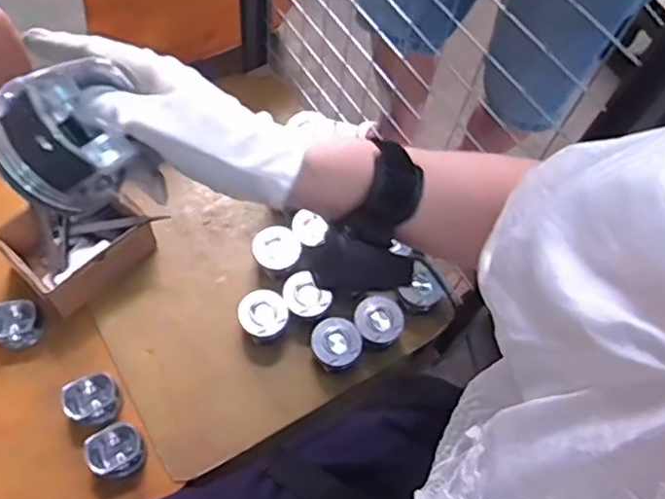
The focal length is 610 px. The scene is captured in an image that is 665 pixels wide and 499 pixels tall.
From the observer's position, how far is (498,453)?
0.293 metres

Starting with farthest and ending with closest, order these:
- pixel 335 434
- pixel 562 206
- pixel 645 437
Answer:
pixel 335 434 > pixel 562 206 > pixel 645 437

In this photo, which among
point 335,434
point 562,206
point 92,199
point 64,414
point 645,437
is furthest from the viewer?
point 64,414

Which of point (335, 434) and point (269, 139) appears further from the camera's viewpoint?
point (335, 434)

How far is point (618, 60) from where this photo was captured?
0.537 meters

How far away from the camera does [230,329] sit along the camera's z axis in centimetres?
93.5

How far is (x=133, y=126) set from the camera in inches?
12.45

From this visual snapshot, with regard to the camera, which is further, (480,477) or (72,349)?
(72,349)

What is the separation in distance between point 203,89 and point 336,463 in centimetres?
35.7

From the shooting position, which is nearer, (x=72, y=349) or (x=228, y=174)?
(x=228, y=174)

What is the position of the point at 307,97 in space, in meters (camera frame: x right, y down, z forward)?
(-0.049, -0.278, 1.129)

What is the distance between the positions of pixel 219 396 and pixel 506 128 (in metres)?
0.545

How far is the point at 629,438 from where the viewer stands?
23.0 cm

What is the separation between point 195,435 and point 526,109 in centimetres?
62.0

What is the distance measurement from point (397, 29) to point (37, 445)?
0.757 m

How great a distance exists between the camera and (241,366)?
918mm

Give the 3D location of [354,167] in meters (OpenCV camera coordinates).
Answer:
(0.012, -0.047, 0.355)

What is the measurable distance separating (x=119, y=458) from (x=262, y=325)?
278 mm

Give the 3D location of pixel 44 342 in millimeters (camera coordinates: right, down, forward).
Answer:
(-445, 144, 908)

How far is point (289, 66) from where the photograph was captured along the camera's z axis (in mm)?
1133

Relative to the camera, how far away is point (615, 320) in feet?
0.780

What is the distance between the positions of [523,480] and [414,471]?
248 mm

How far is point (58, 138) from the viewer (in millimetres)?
274
